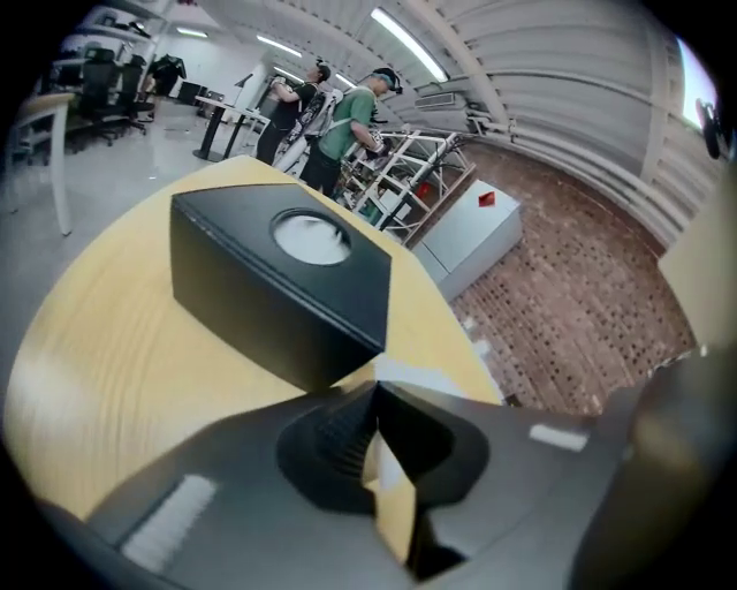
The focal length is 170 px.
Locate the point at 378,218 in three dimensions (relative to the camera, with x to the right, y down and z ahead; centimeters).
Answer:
(9.9, -130.6, 282.2)

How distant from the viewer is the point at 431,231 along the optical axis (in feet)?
5.427

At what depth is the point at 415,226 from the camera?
2.542 meters

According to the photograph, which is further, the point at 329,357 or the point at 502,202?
the point at 502,202

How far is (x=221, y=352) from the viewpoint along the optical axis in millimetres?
89

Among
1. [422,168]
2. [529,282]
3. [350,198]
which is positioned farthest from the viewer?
[350,198]

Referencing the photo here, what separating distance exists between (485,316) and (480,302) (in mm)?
157

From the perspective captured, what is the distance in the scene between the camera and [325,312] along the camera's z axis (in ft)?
0.267

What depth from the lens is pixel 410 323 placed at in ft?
0.922

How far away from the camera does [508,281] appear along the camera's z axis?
1496 millimetres

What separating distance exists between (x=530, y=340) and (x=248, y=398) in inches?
75.40

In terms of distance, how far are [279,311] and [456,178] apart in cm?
305.3

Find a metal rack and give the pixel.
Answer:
(403, 174)

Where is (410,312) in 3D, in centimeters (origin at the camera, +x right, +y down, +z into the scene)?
(6.8, 3.2, 30.4)

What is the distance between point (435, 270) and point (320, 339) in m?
1.591

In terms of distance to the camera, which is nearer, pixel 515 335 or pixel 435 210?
pixel 515 335

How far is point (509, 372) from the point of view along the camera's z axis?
1.283m

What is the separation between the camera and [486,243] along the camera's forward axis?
129.4 centimetres
